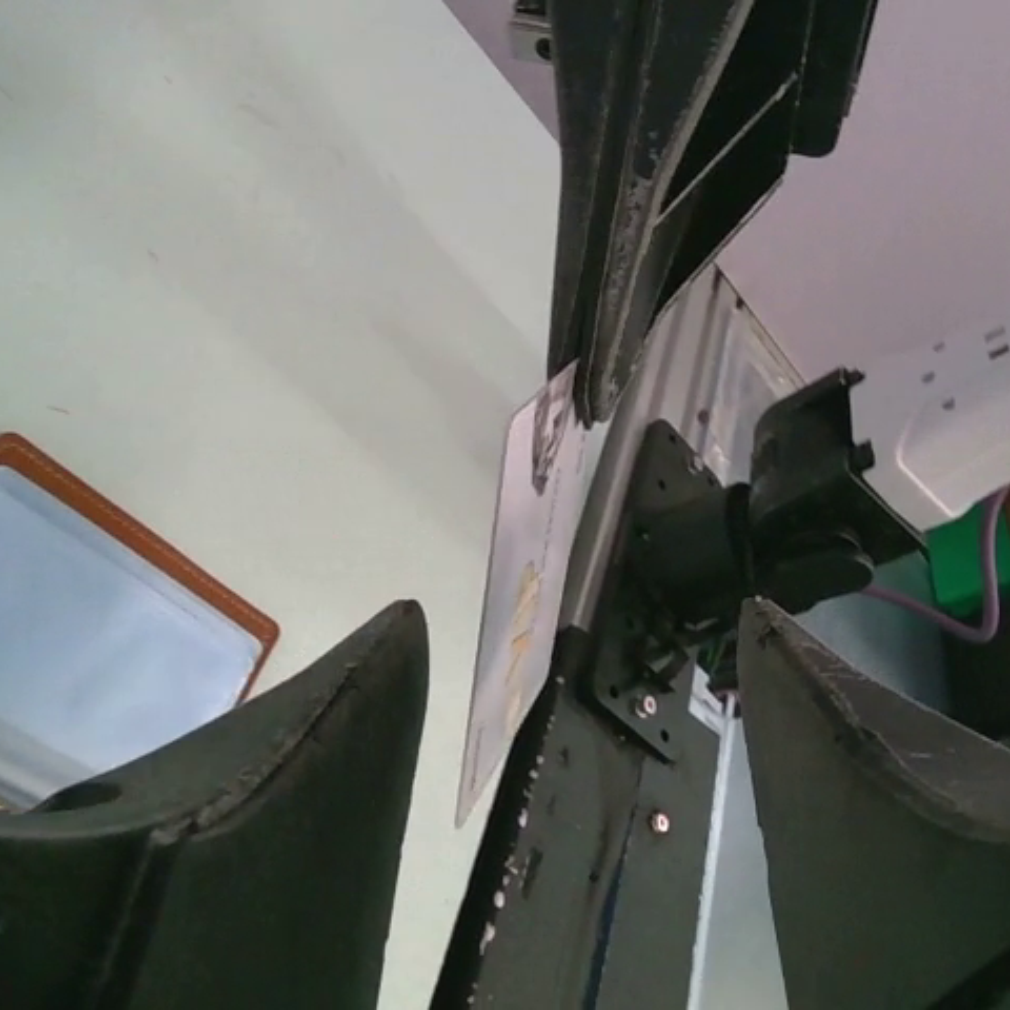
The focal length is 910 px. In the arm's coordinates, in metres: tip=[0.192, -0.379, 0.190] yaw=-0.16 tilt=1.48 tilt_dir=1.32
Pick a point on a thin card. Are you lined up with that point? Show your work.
Thin card: pixel (543, 474)
Going straight down, the gripper lands at: (508, 644)
Error right in the picture ≈ -0.008 m (measured in the arm's xy plane; from this camera angle, the point appears right of the landing spot)
Error up in the picture ≈ 0.024 m
Picture right, in the arm's axes = (cos(yaw), sin(yaw)) = (cos(-0.16), sin(-0.16)) = (0.987, -0.159)
Picture up, in the arm's axes = (-sin(yaw), cos(yaw)) = (0.159, 0.987)
Move = error right * picture right + error up * picture up = -0.008 * (0.987, -0.159) + 0.024 * (0.159, 0.987) = (-0.004, 0.025) m
Target = tip + move = (0.192, -0.379) + (-0.004, 0.025) = (0.188, -0.354) m
Distance to move = sqrt((-0.004)^2 + 0.025^2) = 0.025 m
Lined up (within 0.02 m)? 0.025 >= 0.02, so no
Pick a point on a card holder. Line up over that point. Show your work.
Card holder: pixel (30, 642)
Going straight down, the gripper lands at: (508, 644)
Error right in the picture ≈ -0.036 m
Error up in the picture ≈ 0.033 m
Picture right, in the arm's axes = (cos(yaw), sin(yaw)) = (cos(-0.16), sin(-0.16)) = (0.987, -0.159)
Picture up, in the arm's axes = (-sin(yaw), cos(yaw)) = (0.159, 0.987)
Move = error right * picture right + error up * picture up = -0.036 * (0.987, -0.159) + 0.033 * (0.159, 0.987) = (-0.030, 0.038) m
Target = tip + move = (0.192, -0.379) + (-0.030, 0.038) = (0.162, -0.341) m
Distance to move = sqrt((-0.030)^2 + 0.038^2) = 0.048 m
Lined up to begin with (within 0.02 m)? 0.048 >= 0.02, so no
